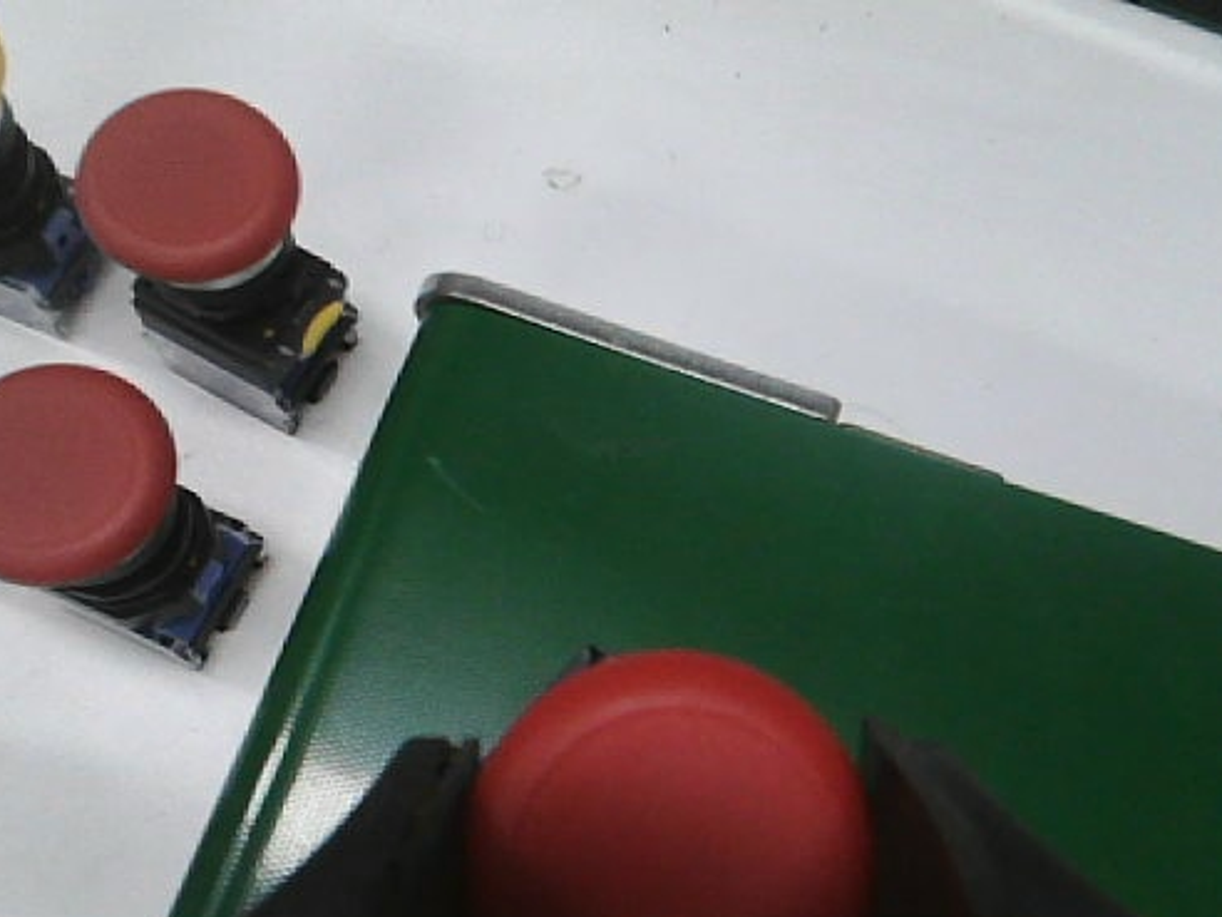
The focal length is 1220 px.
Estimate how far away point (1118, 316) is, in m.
0.32
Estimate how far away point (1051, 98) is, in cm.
34.0
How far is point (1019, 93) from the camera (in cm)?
33.9
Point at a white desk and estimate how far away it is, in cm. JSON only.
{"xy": [910, 224], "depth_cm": 32.2}
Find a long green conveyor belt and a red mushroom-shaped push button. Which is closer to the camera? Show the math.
Long green conveyor belt: pixel (1059, 699), depth ≈ 21.4 cm
Red mushroom-shaped push button: pixel (674, 871), depth ≈ 11.0 cm
Comparison: 11.0 < 21.4
Closer to the camera: red mushroom-shaped push button
